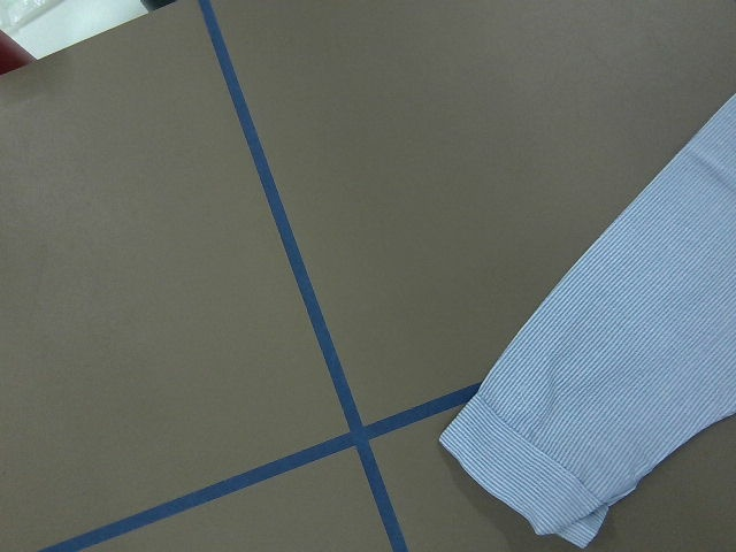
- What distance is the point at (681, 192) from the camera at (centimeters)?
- 39.3 centimeters.
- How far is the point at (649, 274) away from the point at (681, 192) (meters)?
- 0.067 meters.
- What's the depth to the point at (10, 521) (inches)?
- 15.7 inches.
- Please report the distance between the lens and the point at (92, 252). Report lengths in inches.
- 17.0 inches.
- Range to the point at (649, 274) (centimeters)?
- 38.4 centimeters.
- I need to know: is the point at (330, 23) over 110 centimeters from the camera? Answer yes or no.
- No.
